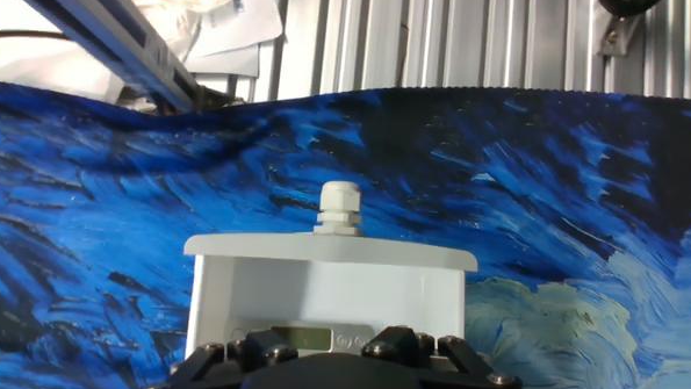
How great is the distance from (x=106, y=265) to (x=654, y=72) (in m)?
0.55

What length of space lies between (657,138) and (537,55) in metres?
0.14

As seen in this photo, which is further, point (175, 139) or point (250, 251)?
point (175, 139)

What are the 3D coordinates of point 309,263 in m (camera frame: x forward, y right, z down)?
(0.372, -0.026, 0.049)

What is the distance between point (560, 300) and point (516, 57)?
232 millimetres

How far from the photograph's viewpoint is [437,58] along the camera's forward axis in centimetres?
50.5

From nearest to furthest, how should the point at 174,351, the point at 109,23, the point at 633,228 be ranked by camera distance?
the point at 109,23, the point at 174,351, the point at 633,228

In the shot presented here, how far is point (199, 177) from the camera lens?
0.48 m

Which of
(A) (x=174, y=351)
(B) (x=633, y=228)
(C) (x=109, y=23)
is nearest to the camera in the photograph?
(C) (x=109, y=23)

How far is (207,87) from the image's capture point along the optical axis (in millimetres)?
489

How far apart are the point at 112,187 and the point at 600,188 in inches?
17.73

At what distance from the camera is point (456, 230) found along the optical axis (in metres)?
0.49

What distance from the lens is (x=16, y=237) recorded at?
0.47m

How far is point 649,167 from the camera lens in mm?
501

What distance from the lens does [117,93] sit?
18.43 inches

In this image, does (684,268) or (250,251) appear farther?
(684,268)

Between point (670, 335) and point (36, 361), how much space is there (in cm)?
56.7

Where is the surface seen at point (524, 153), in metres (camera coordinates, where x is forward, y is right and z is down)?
(0.497, 0.168, -0.038)

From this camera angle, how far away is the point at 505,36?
0.51 meters

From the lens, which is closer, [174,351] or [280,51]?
[174,351]

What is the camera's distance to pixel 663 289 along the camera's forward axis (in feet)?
1.61

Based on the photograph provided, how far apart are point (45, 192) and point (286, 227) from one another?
21.7 cm

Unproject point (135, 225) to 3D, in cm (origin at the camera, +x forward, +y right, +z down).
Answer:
(47.3, -19.0, 2.8)
